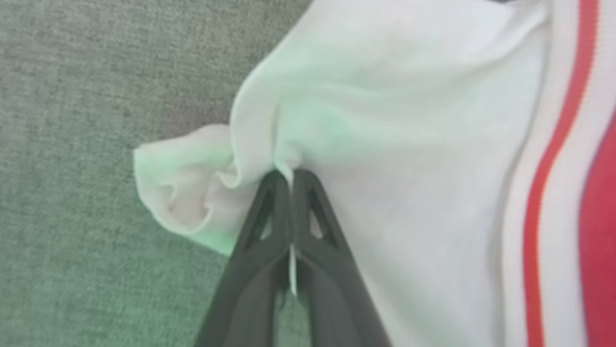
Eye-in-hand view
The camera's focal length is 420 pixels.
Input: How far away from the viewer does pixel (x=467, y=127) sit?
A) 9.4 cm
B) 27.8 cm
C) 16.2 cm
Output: A
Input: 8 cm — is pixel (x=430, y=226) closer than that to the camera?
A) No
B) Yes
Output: A
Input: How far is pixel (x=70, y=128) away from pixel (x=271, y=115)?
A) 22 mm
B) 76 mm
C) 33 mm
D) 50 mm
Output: D
